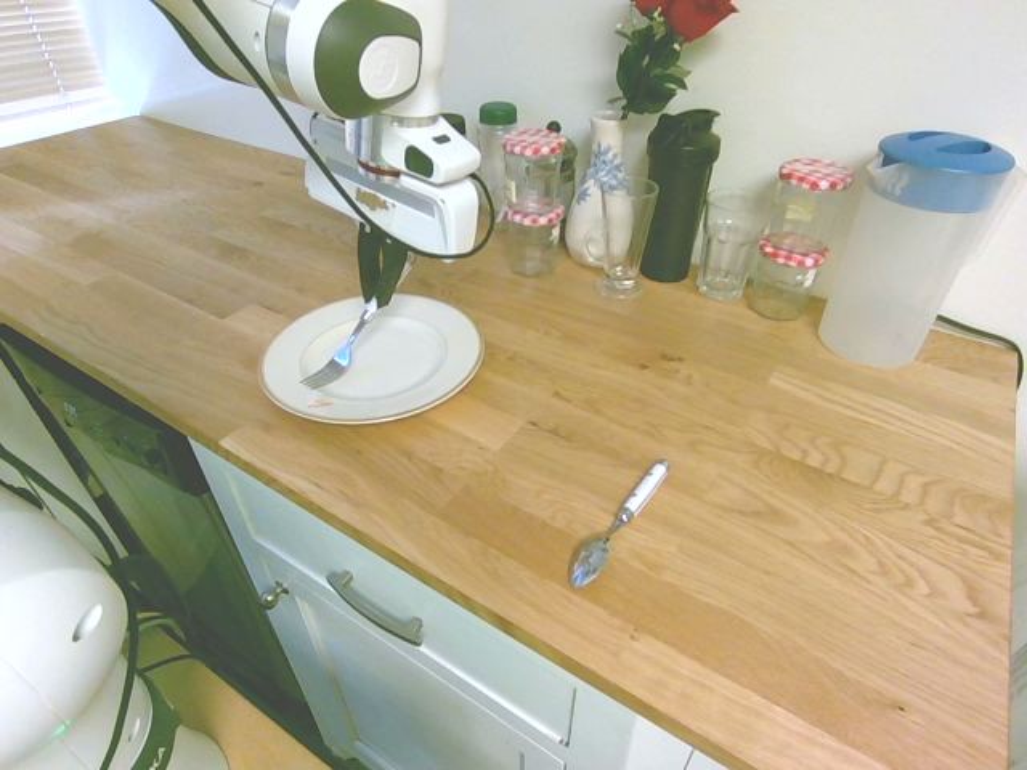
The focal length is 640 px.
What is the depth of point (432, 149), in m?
0.562
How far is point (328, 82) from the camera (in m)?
0.457
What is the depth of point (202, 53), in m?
0.502
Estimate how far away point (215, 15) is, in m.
0.469
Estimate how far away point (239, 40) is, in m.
0.470
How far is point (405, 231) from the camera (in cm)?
62.7
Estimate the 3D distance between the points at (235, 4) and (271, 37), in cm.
4.1
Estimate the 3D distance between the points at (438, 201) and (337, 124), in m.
0.146
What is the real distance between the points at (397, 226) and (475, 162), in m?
0.102
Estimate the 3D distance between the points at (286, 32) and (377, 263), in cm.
26.7
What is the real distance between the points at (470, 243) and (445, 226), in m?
0.038
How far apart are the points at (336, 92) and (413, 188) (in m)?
0.141
